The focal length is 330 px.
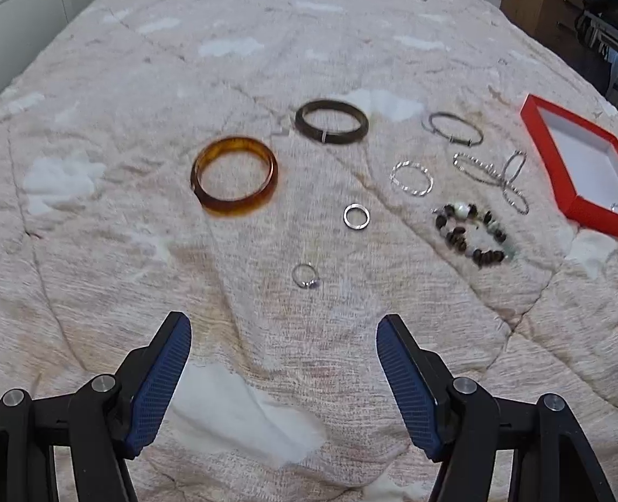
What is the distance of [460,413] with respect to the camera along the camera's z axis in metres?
0.068

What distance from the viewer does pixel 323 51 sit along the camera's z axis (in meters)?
0.434

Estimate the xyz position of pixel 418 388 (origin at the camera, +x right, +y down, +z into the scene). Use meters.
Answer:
(0.029, 0.036, 0.079)

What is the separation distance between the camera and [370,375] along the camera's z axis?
0.194 metres

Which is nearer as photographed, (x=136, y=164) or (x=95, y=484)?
(x=95, y=484)

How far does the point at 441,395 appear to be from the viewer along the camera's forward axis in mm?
72

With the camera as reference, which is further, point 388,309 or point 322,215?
point 322,215

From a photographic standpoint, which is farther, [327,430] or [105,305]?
[105,305]

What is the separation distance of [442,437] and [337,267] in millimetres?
178

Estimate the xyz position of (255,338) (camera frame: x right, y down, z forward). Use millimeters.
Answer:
(-33, 55, 202)

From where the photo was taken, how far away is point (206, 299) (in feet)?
0.704

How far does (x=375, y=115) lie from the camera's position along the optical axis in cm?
33.3

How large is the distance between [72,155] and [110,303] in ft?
0.600

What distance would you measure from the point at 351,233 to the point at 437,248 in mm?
72

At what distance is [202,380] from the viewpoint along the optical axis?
0.179 m

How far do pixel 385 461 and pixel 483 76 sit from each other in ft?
1.952

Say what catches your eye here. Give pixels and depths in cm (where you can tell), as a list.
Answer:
- dark bangle (331, 121)
- bed (276, 26): 50.1 cm
- amber bangle (233, 176)
- beaded bracelet (472, 233)

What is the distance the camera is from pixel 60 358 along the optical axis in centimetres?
17.0
